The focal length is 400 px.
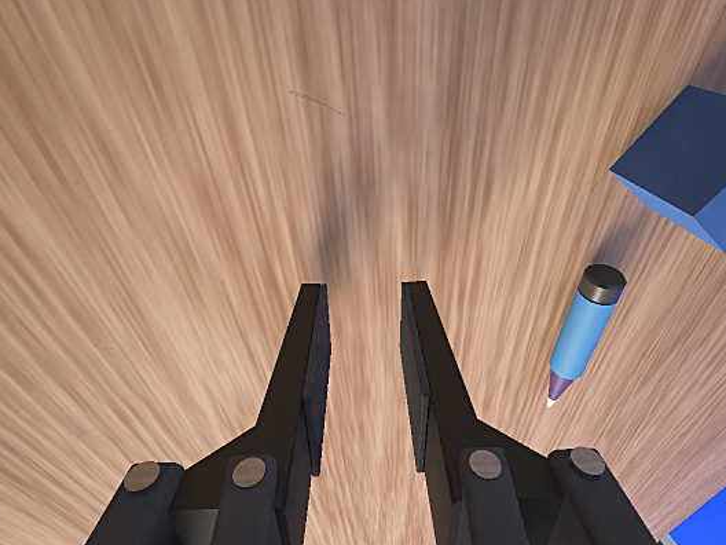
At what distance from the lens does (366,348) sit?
139mm

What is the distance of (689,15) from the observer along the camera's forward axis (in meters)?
0.09

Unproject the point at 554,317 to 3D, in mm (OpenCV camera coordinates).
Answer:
(79, 18, 161)

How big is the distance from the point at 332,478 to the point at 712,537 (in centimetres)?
90.7

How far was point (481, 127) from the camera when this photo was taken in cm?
9.7

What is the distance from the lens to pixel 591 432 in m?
0.26

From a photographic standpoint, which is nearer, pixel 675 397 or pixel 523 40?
pixel 523 40

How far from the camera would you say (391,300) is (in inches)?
5.01

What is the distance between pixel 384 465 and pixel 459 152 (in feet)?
0.53

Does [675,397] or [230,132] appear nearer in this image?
[230,132]

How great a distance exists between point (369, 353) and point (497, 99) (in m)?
0.09

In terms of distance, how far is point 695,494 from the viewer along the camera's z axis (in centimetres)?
53.2

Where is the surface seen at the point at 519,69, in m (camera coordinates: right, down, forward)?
(0.037, -0.048, 0.091)

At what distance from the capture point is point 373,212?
10.4 centimetres

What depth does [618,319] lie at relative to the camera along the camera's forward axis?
17.7cm

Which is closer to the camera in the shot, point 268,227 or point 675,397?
point 268,227

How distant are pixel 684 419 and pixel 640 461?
6.4 centimetres

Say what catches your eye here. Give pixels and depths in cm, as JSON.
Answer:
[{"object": "marker", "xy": [583, 325], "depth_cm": 14.9}, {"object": "block", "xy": [718, 164], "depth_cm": 9.6}]
